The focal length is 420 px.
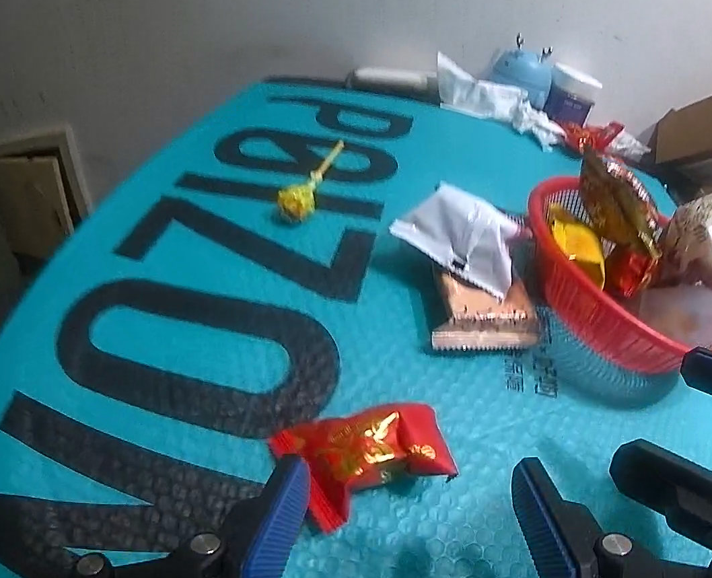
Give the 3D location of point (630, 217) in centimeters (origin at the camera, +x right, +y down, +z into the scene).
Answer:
(17.0, -5.2, 21.7)

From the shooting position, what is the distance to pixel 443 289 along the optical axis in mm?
227

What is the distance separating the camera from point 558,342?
0.239 metres

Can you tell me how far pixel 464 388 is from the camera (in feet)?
0.680

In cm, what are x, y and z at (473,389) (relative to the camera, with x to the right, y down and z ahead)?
(6.2, 5.3, 20.7)

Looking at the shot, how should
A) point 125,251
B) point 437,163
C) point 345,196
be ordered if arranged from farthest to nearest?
1. point 437,163
2. point 345,196
3. point 125,251

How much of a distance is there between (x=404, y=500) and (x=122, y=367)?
0.523 ft

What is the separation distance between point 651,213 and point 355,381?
0.211 metres

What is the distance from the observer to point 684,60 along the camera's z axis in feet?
1.373

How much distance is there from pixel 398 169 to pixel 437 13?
1.040 feet

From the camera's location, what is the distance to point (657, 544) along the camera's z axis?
0.143 meters

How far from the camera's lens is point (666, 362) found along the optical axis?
0.181 metres

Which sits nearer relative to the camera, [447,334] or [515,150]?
[447,334]

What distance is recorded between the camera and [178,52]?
55.2 cm

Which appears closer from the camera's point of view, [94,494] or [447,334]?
[94,494]

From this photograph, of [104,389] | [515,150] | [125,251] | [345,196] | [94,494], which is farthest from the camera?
[515,150]

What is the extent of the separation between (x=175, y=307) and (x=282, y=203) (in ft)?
0.328

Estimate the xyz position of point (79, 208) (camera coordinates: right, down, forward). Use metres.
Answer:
(-0.626, -0.206, 0.775)

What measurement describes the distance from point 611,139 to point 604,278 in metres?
0.307

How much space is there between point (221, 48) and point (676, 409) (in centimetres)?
71.5

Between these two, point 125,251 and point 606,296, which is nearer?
point 606,296

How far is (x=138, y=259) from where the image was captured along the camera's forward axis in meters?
0.250

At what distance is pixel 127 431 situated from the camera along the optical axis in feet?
0.558
